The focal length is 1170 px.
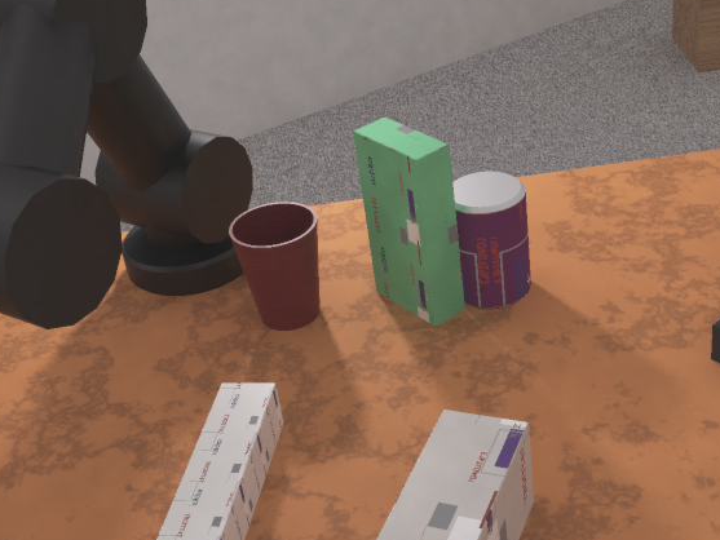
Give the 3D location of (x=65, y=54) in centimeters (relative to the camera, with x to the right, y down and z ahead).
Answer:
(-23.3, -17.0, 93.3)

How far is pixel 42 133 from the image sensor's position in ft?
2.842

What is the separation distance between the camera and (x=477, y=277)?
1.074 meters

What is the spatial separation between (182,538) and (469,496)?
210 millimetres

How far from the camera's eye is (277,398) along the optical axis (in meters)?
0.974

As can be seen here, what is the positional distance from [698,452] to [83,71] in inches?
22.40

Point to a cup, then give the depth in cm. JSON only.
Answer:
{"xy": [282, 265], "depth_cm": 105.9}

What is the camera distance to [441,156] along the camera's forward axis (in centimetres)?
100.7

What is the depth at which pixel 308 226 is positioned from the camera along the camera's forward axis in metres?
1.104

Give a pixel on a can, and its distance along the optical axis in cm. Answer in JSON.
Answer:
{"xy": [493, 239], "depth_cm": 105.0}

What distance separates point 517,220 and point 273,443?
0.297 m

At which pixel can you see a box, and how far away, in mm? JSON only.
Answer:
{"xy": [411, 218], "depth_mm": 1036}

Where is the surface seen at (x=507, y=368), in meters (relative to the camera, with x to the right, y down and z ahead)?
(0.128, 0.086, 1.016)

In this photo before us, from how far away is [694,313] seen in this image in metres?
1.049

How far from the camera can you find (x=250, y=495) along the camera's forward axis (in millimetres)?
895

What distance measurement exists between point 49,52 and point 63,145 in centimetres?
9.4

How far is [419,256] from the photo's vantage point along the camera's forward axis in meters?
1.052
